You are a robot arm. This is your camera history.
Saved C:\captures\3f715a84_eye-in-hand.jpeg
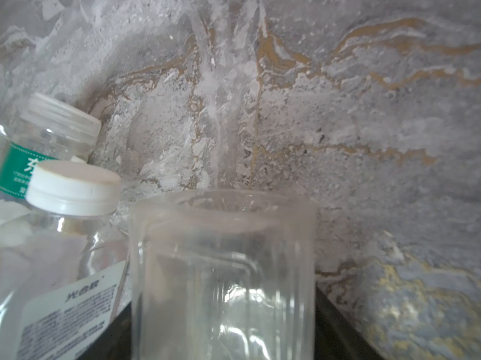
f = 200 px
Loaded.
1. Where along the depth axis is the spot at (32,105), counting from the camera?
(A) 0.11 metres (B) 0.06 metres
A
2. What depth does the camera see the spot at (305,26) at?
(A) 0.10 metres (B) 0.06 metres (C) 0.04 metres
A
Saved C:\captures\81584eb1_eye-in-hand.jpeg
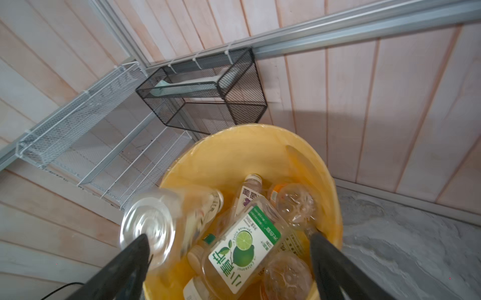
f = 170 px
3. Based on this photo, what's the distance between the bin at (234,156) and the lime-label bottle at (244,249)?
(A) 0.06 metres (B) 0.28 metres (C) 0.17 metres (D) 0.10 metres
C
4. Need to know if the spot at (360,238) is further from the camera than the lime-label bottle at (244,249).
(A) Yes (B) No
A
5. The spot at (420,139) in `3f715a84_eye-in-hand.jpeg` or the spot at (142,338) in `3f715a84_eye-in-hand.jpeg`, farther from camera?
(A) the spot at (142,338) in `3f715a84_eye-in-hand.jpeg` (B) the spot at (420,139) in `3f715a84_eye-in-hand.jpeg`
B
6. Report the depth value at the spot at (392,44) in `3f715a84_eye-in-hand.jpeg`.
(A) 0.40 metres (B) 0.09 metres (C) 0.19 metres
B
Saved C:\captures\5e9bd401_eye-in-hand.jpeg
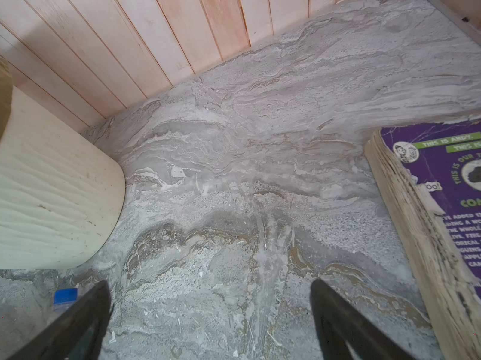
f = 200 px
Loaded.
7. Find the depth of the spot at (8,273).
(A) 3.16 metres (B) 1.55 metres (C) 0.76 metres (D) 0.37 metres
D
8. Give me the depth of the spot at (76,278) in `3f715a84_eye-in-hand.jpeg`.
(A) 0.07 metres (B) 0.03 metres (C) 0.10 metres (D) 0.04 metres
C
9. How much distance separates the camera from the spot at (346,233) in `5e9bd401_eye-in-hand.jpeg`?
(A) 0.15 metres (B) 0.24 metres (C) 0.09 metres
B
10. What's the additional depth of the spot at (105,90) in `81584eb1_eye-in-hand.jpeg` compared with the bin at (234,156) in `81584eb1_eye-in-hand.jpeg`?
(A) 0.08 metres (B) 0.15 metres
B
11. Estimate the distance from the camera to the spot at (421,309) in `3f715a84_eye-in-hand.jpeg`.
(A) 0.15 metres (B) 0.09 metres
B
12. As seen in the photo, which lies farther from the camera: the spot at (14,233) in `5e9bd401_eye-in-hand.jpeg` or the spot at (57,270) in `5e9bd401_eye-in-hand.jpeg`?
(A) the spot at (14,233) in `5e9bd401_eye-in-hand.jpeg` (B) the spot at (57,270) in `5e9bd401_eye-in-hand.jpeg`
B
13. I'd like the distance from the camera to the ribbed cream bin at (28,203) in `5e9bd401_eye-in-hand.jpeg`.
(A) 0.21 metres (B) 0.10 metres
A
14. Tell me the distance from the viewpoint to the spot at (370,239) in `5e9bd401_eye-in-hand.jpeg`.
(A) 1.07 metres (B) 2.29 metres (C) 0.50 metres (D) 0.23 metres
D
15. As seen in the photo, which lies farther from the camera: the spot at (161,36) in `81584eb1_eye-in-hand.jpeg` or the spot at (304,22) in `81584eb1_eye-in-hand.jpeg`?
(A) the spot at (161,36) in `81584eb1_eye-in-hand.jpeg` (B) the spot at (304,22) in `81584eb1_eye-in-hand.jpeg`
A
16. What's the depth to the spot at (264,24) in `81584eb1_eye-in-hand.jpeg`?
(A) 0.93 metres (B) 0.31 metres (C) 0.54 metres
B
